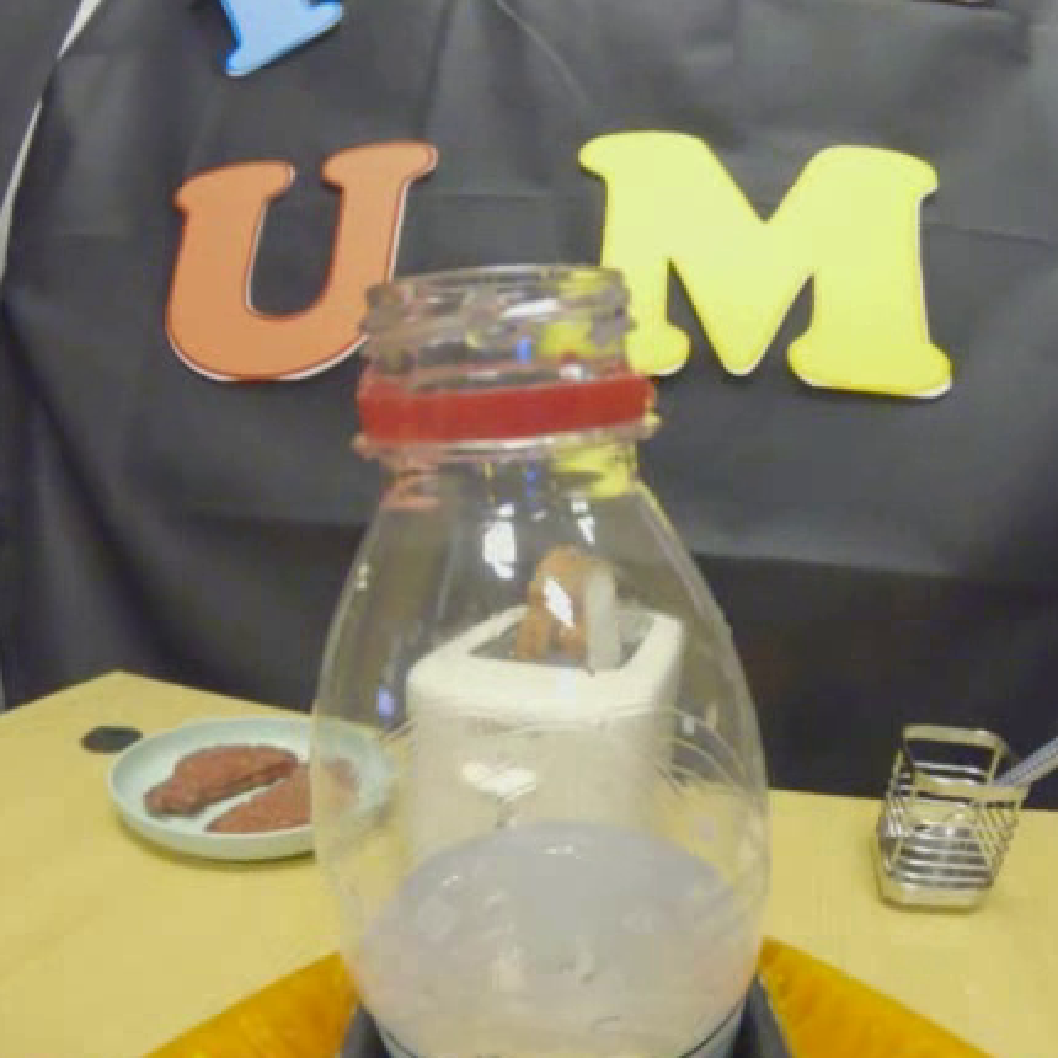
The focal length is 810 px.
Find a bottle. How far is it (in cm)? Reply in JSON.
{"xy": [542, 793], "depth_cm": 8.8}
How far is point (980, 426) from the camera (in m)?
0.598
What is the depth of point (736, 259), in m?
0.641
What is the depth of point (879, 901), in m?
0.435
